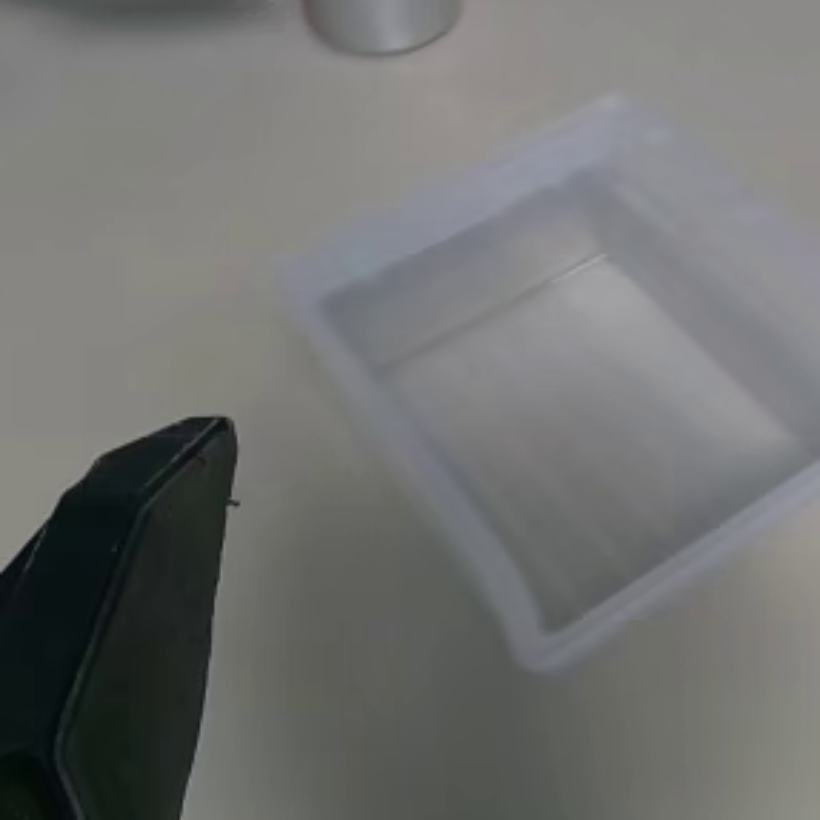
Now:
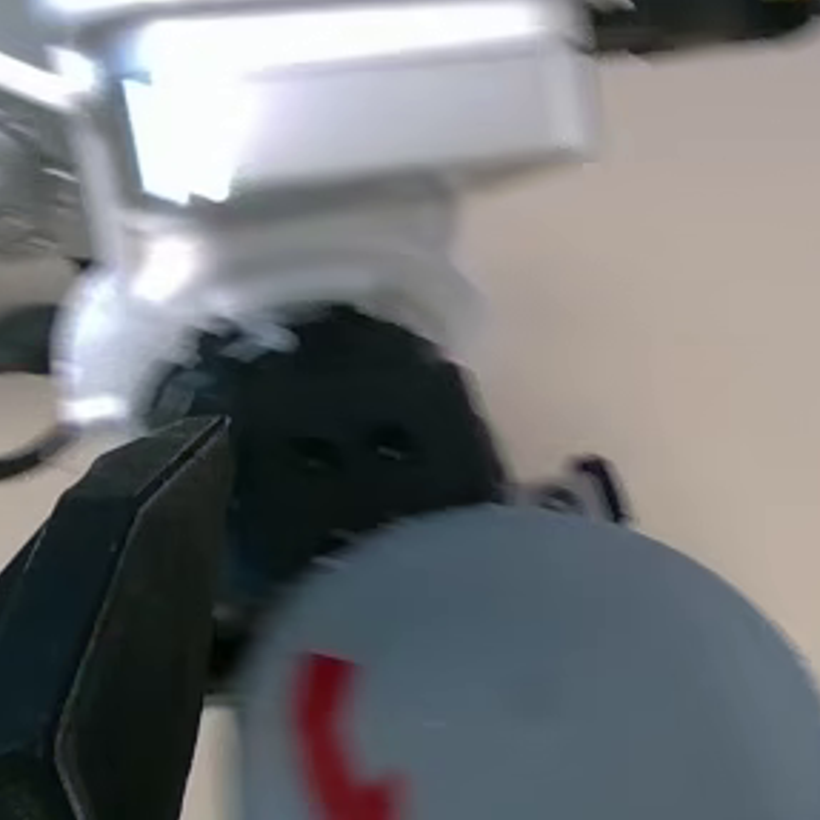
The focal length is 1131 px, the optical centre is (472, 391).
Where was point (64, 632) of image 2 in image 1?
on the gripper
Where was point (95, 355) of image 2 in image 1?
out of view
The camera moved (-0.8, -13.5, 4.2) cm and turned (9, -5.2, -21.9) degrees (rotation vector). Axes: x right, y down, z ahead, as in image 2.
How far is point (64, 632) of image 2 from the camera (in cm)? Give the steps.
In image 1: it moves with the camera, so can't triangulate
Depth ≈ 8.3 cm
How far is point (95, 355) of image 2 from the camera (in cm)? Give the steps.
In image 1: out of view, so can't triangulate
Depth ≈ 15.1 cm
